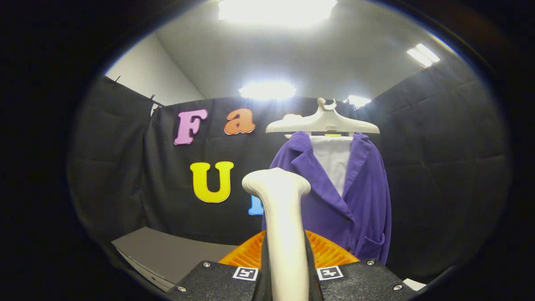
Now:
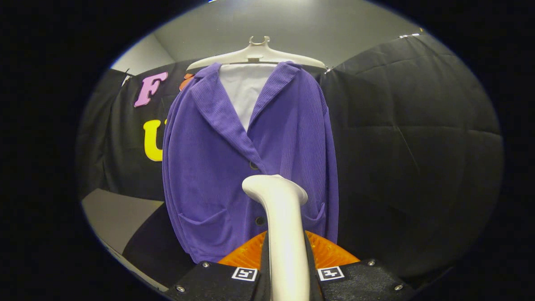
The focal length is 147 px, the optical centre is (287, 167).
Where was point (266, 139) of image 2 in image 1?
[354, 201]
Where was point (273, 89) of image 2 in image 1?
[357, 165]
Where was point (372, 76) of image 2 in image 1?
[401, 117]
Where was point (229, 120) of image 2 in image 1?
[333, 191]
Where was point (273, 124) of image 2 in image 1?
[358, 190]
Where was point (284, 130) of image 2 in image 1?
[364, 194]
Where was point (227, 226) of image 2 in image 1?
hidden
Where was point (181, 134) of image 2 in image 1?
hidden
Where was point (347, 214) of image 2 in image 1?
hidden
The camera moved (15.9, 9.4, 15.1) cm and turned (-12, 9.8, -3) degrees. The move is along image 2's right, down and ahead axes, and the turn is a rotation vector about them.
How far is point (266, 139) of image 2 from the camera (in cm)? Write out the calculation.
In image 1: (354, 201)
Lens distortion: too large to triangulate
Depth by eye ≈ 27.1 cm
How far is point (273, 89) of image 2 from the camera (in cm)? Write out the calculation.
In image 1: (357, 165)
Lens distortion: too large to triangulate
Depth by eye ≈ 25.0 cm
